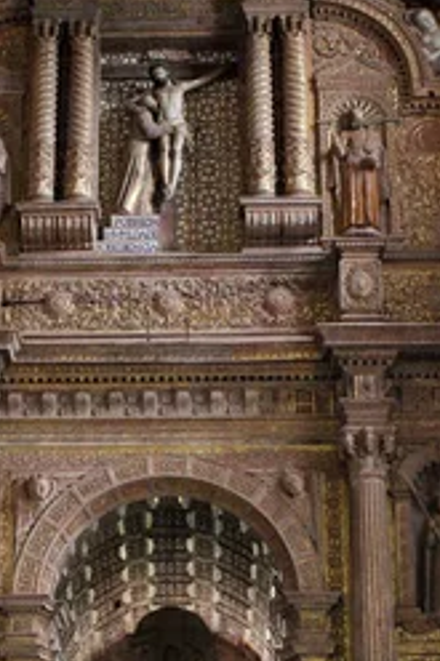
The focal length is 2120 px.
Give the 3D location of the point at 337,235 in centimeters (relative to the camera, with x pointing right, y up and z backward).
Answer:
(138, 111, -2510)

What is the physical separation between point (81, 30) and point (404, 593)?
803 centimetres

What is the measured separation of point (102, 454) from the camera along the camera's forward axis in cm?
2436

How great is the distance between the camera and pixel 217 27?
2646cm

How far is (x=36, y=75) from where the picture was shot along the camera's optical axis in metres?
25.9

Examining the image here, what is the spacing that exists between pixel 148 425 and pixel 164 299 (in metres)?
1.51

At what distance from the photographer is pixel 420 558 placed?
24.0 metres

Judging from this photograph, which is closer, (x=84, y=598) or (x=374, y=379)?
(x=374, y=379)

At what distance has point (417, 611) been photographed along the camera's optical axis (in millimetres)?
23466

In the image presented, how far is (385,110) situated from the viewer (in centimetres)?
2609

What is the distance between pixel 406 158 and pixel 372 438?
152 inches

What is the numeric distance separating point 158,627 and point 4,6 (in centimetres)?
1487

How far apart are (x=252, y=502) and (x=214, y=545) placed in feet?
12.5

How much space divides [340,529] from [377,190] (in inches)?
162

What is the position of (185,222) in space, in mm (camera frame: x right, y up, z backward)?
(-420, 1302, -25678)

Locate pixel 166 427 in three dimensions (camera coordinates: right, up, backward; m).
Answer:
(-0.62, -1.13, -24.48)

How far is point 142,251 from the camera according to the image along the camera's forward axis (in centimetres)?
2525

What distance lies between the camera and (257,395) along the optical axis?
24.6 metres

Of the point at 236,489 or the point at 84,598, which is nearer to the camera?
the point at 236,489

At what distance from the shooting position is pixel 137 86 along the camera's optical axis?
87.5 ft
